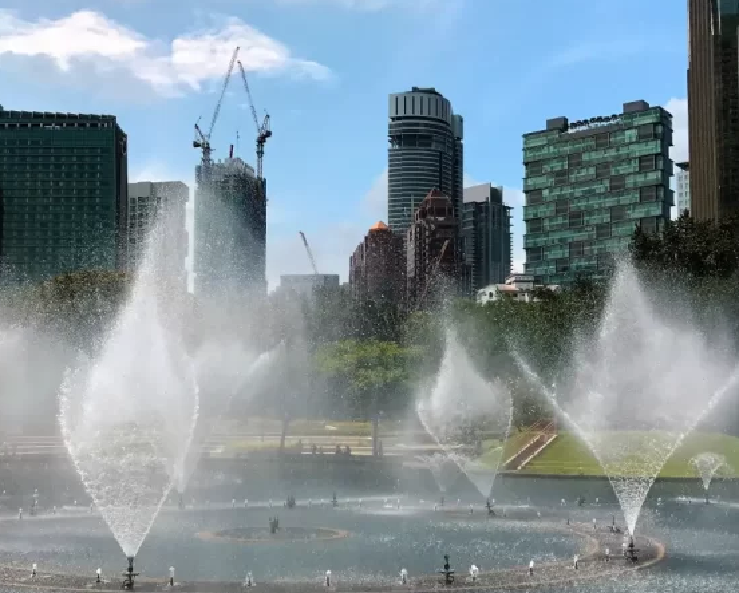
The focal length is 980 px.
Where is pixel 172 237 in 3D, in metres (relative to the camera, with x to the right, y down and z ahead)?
(-14.42, -4.29, 71.10)

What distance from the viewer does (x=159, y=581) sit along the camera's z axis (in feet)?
105

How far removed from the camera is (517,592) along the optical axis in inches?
1240

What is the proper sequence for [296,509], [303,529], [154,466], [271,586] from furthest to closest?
[154,466]
[296,509]
[303,529]
[271,586]

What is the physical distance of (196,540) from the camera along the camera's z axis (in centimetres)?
4215

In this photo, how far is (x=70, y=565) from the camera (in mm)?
35453

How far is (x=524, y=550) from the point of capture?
40.0 m

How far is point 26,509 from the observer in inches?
2077

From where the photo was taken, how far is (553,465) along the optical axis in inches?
2897

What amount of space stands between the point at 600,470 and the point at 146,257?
37800 mm

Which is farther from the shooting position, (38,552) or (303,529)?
(303,529)

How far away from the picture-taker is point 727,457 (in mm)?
71931

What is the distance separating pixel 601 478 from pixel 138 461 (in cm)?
3301

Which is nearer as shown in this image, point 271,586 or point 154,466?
point 271,586

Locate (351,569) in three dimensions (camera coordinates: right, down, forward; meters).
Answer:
(-0.66, 9.85, 35.08)

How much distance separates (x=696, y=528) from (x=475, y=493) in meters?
19.0

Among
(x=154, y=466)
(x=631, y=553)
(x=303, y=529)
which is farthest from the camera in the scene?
(x=154, y=466)

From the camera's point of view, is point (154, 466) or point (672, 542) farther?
point (154, 466)

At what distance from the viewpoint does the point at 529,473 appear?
2765 inches

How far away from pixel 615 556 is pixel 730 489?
2826cm

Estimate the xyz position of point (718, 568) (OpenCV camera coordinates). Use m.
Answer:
(12.71, 9.93, 36.06)

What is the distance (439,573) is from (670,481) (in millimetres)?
35710

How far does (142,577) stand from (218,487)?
3267 centimetres
